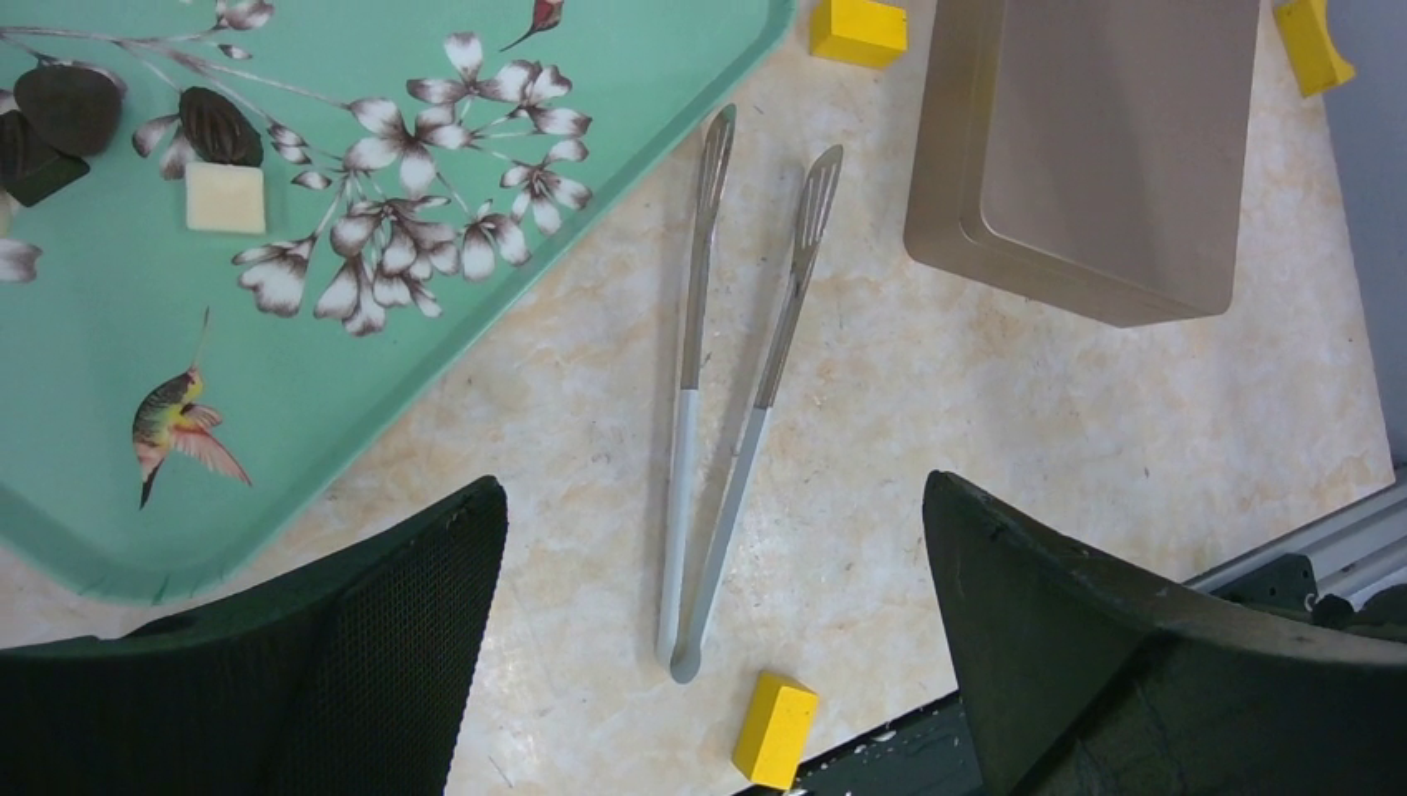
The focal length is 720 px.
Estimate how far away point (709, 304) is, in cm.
38.8
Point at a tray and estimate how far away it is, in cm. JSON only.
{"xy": [457, 150], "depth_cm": 33.9}
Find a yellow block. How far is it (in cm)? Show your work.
Location: (769, 747)
Edges: (745, 722), (805, 741)
Size in the image = sqrt((805 - 745)^2 + (741 - 722)^2) = 63 px
Real size: about 3.2 cm
Depth = focal length * real size / size in the image = 720 * 3.2 / 63 = 36.6 cm
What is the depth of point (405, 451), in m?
0.330
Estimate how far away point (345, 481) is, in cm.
32.1
